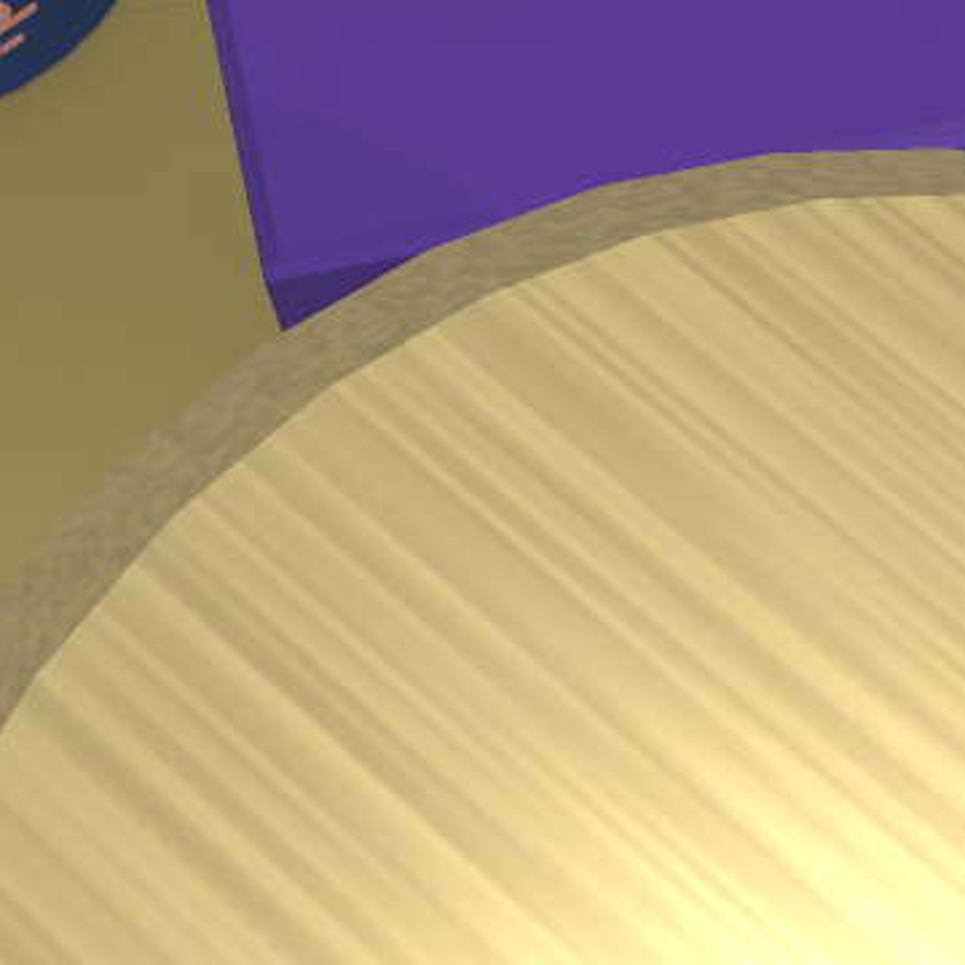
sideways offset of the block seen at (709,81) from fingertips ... Right 0.3 inches
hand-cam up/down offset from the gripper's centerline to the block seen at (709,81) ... Up 3.0 inches
